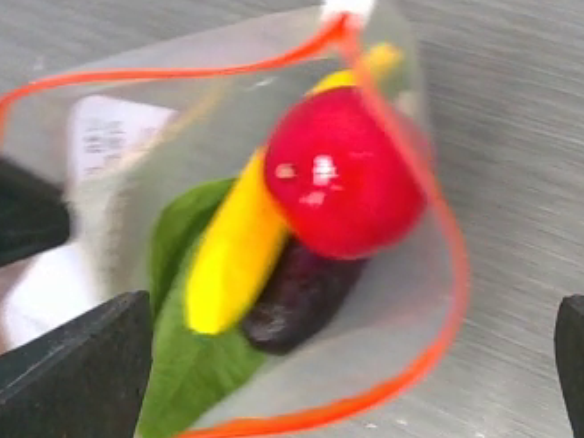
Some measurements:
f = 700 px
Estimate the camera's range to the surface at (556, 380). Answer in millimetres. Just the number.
371
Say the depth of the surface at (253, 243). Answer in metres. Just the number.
0.332
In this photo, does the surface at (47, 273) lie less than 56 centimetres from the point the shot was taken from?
Yes.
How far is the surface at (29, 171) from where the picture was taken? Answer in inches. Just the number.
8.7
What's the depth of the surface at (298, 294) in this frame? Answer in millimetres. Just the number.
338
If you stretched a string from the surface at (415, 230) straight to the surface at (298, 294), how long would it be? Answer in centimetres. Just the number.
10.8
